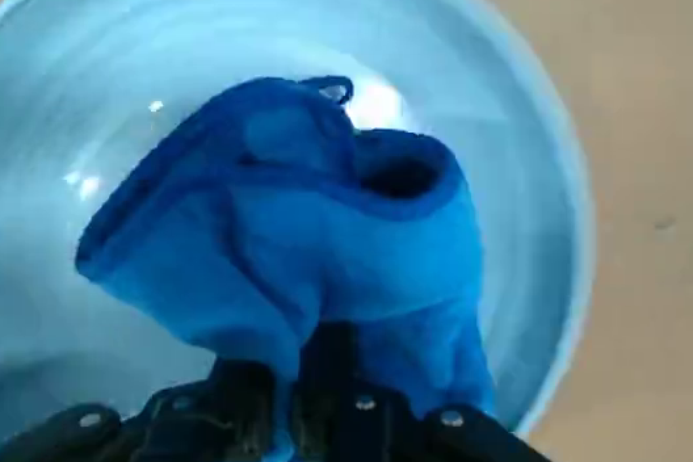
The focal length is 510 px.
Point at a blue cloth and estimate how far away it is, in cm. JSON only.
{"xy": [271, 219], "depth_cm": 13.0}
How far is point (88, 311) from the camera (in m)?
0.166
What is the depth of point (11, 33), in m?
0.133
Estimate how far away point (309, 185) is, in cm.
13.0
